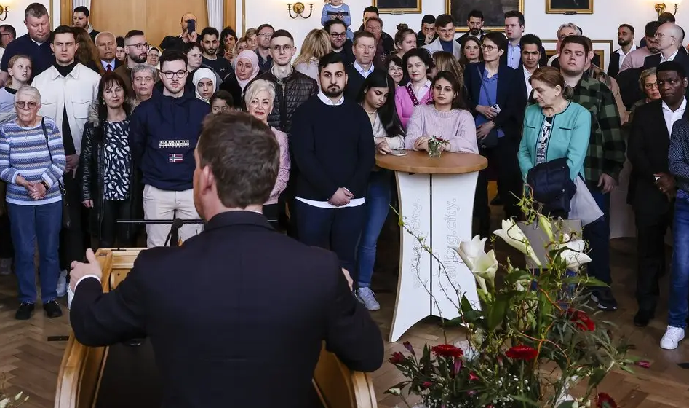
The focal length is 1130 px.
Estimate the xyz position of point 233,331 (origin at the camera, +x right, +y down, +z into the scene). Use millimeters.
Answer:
(-242, 276, 2450)

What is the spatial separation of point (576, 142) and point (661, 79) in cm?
67

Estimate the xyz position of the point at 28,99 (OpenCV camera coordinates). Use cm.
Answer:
(-191, -63, 671)

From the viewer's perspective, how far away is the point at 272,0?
13111 millimetres

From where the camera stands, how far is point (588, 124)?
269 inches

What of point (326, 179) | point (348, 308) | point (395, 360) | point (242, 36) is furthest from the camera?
point (242, 36)

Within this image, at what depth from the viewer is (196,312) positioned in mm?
2444

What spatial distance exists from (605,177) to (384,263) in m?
1.90

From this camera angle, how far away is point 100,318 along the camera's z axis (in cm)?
252

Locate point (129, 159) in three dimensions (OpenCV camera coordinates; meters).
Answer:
(-1.34, -0.28, 7.00)

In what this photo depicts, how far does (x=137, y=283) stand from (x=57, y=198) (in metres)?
4.71

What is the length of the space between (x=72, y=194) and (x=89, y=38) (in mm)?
1611

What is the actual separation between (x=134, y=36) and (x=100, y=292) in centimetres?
678

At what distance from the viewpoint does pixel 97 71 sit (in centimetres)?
808

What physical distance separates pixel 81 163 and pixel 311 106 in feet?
5.39

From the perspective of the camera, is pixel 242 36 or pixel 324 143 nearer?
pixel 324 143

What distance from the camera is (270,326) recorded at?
8.10 ft

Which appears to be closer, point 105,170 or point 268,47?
point 105,170

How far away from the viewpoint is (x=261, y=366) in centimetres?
247

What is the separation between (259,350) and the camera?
247cm

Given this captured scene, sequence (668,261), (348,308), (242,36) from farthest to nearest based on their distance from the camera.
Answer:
(242,36) → (668,261) → (348,308)

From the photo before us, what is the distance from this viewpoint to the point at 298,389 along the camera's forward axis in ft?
8.33

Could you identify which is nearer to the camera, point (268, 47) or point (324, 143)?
point (324, 143)
